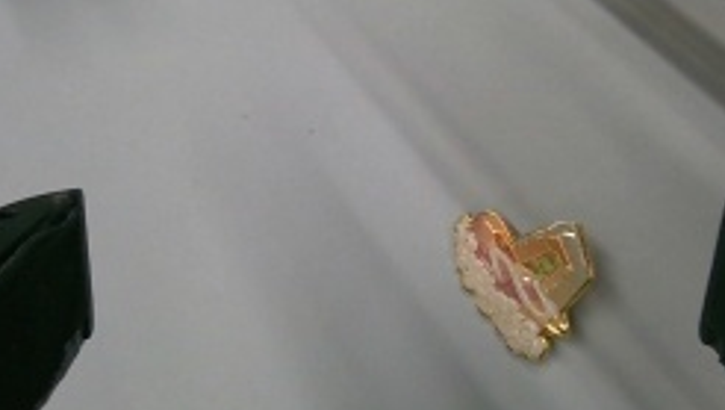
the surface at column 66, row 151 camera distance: 20.1cm.
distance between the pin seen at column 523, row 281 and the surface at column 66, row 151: 14.5cm.
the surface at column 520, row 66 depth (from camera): 18.4cm.
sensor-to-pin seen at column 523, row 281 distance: 15.6cm.
